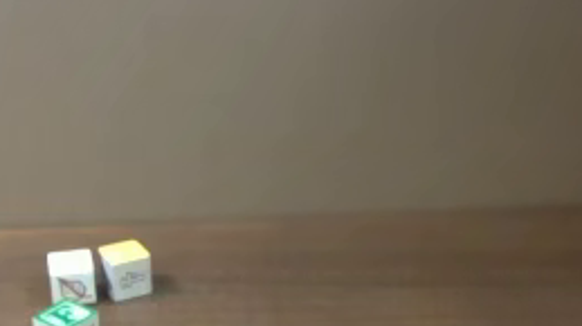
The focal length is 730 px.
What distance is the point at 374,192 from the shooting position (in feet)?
2.173

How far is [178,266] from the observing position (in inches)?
21.69

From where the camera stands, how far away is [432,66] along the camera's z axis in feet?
2.076

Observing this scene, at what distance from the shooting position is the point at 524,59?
64.7cm

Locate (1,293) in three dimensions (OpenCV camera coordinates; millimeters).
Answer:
(-208, 93, 493)

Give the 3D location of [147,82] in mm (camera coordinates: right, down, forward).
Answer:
(-117, -65, 589)

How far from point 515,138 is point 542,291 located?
6.57 inches

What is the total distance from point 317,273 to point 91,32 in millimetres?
256

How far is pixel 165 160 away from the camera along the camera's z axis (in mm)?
614

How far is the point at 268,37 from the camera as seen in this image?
23.49 inches

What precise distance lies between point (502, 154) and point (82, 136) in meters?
0.361

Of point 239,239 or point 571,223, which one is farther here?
point 571,223

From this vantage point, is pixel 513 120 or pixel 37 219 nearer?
pixel 37 219

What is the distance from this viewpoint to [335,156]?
0.643 m

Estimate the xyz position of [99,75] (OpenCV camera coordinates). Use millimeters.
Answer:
(-154, -71, 579)

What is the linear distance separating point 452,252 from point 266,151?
0.170 m

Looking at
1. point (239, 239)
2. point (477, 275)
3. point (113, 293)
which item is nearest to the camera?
point (113, 293)

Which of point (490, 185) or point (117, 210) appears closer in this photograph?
point (117, 210)

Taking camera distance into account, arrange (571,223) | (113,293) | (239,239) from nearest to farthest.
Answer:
(113,293)
(239,239)
(571,223)

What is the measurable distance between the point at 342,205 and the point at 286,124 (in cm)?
9.3

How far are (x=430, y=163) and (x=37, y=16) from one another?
35.1cm

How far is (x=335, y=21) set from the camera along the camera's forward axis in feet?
1.981

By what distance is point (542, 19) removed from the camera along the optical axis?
638mm
